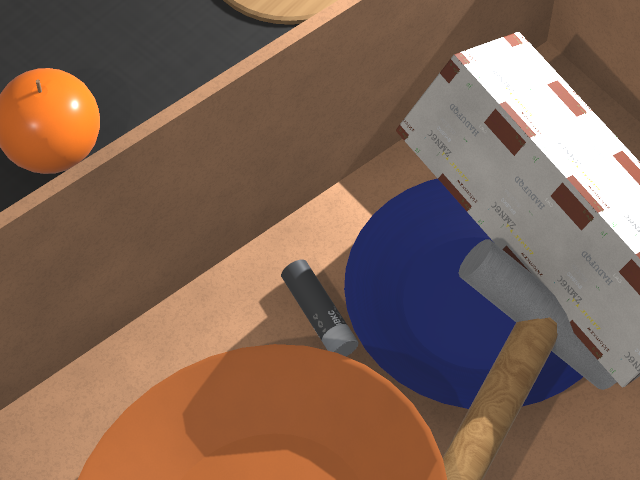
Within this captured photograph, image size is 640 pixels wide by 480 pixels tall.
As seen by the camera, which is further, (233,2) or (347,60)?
(233,2)

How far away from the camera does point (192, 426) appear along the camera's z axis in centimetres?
97.1

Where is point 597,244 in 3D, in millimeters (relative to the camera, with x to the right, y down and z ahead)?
(153, 2, 935)

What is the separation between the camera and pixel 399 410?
36.62 inches

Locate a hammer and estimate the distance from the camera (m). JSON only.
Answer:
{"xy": [515, 358], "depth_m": 0.946}

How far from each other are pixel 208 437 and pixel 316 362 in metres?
0.076

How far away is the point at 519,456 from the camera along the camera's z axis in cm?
98.8

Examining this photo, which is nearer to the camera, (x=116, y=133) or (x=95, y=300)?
(x=95, y=300)

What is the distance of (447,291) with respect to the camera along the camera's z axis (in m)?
1.044

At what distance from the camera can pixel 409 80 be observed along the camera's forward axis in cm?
106.2

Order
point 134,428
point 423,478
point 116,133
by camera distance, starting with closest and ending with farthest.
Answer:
1. point 423,478
2. point 134,428
3. point 116,133

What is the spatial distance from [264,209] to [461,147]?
0.143m

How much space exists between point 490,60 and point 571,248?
119 millimetres

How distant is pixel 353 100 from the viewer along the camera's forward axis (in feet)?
3.382

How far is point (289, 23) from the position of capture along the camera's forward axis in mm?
1163

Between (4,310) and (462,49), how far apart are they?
1.124ft

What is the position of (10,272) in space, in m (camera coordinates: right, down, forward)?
(-0.165, 0.017, 0.908)

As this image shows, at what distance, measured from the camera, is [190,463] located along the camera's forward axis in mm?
965
